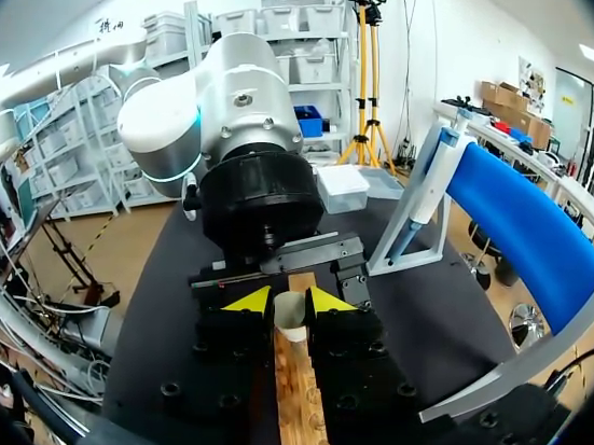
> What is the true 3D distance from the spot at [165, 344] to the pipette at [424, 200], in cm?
43.6 centimeters
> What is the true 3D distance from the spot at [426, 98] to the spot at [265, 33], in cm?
190.7 centimeters
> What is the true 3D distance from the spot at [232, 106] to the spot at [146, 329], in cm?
39.4 centimeters
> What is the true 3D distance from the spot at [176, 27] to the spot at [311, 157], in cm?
170.8 centimeters
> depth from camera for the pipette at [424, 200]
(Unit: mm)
234 millimeters
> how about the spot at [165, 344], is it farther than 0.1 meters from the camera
Yes
